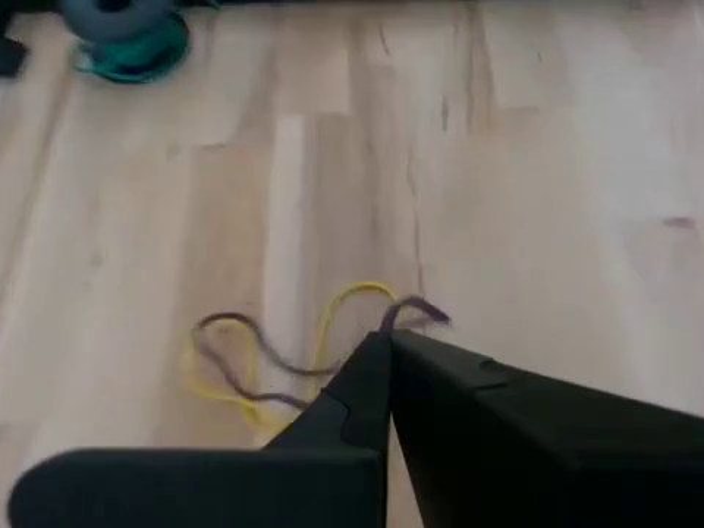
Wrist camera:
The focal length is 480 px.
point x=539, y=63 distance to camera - 294 millimetres.
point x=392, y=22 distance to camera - 311 millimetres.
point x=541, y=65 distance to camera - 294 millimetres.
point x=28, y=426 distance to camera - 209 millimetres.
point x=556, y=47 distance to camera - 299 millimetres.
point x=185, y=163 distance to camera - 267 millimetres.
